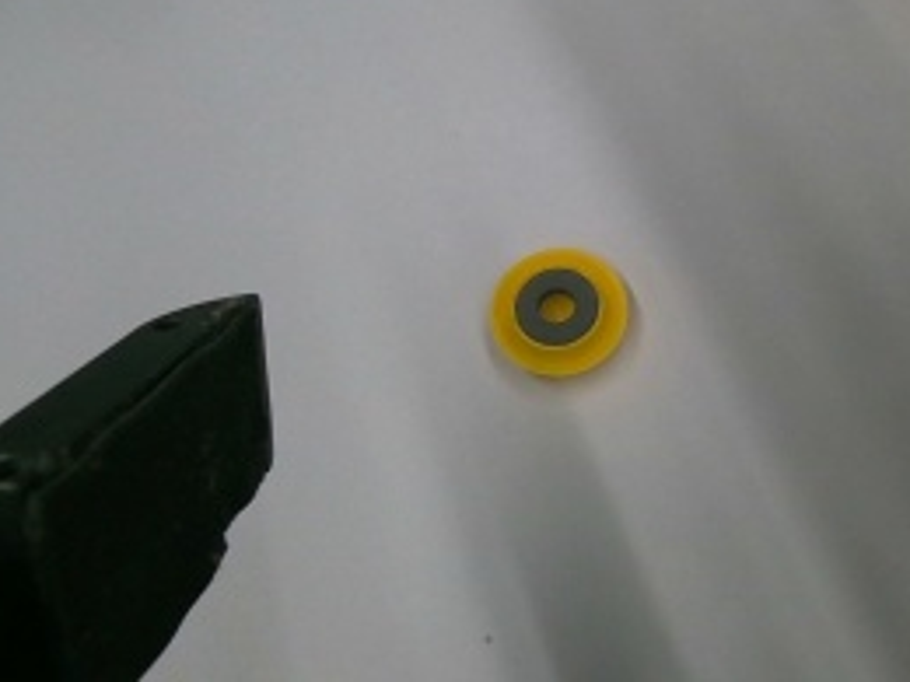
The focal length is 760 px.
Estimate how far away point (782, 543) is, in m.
0.145
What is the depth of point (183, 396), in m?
0.072
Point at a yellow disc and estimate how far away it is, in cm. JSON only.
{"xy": [561, 323], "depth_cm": 16.3}
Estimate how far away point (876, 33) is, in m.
0.198
